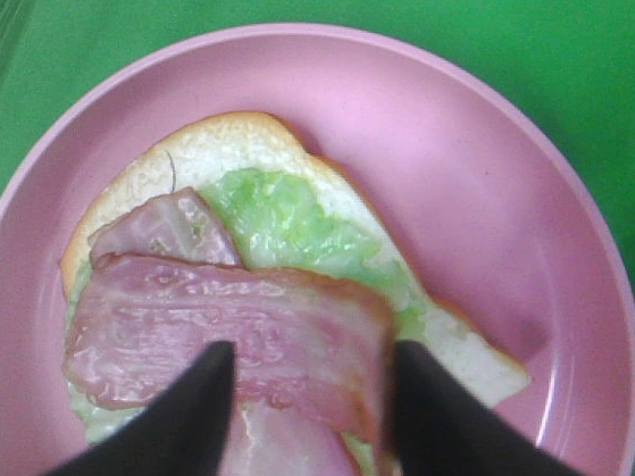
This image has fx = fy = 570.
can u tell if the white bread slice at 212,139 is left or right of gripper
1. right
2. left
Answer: 2
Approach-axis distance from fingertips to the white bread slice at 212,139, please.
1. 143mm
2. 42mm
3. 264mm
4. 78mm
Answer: 4
